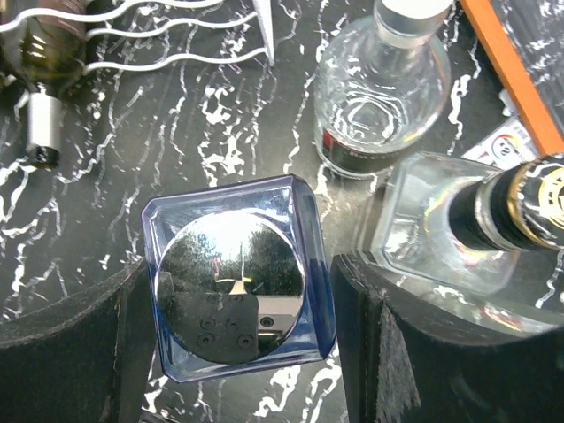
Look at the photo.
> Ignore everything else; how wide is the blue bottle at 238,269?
5.8 centimeters.
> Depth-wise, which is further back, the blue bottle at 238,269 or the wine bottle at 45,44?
The wine bottle.
